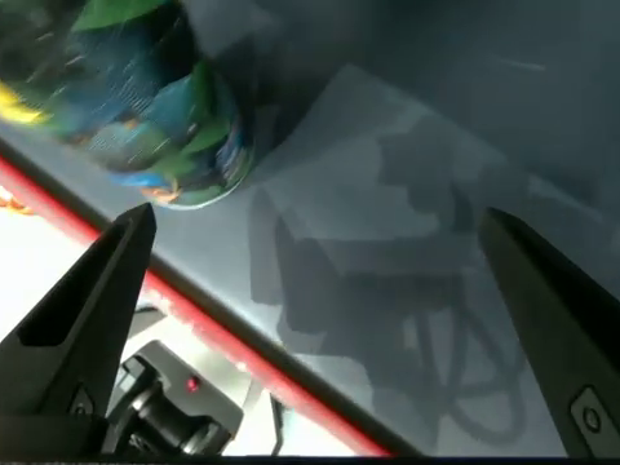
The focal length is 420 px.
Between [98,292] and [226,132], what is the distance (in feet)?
0.329

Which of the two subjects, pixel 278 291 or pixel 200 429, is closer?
pixel 278 291

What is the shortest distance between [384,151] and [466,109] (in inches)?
1.90

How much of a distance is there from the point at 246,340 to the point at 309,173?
0.296 ft

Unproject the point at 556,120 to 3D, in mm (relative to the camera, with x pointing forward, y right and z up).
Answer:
(226, 126, 57)

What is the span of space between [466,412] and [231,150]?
16.2cm

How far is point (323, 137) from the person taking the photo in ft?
0.749

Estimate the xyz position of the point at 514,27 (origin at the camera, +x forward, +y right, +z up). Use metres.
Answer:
(0.233, 0.108, 0.108)

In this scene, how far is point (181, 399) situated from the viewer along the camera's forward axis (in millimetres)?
1022

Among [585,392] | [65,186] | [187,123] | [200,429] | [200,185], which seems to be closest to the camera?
[585,392]

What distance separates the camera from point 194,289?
8.59 inches

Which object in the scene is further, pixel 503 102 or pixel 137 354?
pixel 137 354

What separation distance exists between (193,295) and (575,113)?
21.5cm

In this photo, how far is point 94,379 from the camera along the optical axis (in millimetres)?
87

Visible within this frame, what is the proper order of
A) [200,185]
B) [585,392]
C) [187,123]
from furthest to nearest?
1. [200,185]
2. [187,123]
3. [585,392]

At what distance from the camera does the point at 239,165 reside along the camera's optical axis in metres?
0.209

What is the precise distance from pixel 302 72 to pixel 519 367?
183 mm

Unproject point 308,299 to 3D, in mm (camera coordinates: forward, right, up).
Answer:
(216, 0, -33)

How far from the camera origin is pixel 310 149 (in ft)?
0.747

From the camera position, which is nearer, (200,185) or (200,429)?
(200,185)

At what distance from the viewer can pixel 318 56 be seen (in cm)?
23.4

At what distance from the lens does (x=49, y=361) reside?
0.245ft

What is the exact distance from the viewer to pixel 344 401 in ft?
0.686
